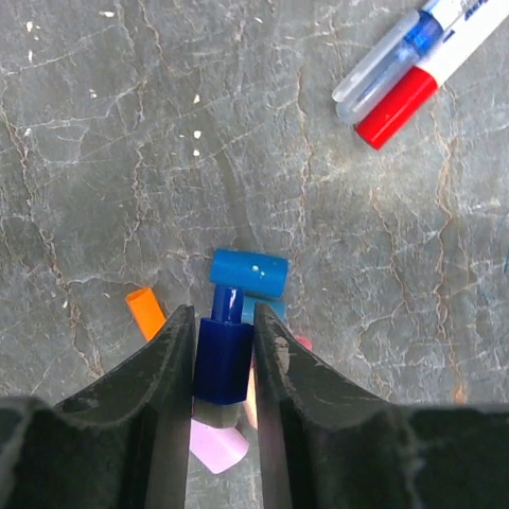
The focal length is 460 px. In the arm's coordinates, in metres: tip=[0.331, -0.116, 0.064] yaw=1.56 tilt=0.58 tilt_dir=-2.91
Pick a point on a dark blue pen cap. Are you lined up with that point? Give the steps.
Dark blue pen cap: pixel (223, 366)
Going straight down, the gripper lands at: (223, 313)
Offset right in the image ~ 0.004 m
Offset up in the image ~ -0.005 m
Image right, in the arm's axes = (cos(yaw), sin(yaw)) = (cos(1.56), sin(1.56)) = (0.011, 1.000)
Image up, in the arm's axes = (-sin(yaw), cos(yaw)) = (-1.000, 0.011)
Move = offset right * image right + offset up * image up = 0.004 * (0.011, 1.000) + (-0.005) * (-1.000, 0.011) = (0.005, 0.004) m
New position = tip + move = (0.331, -0.116) + (0.005, 0.004) = (0.336, -0.112) m
Length of the move = sqrt(0.005**2 + 0.004**2) = 0.006 m
Lined up (within 0.02 m)? 0.006 < 0.02, so yes
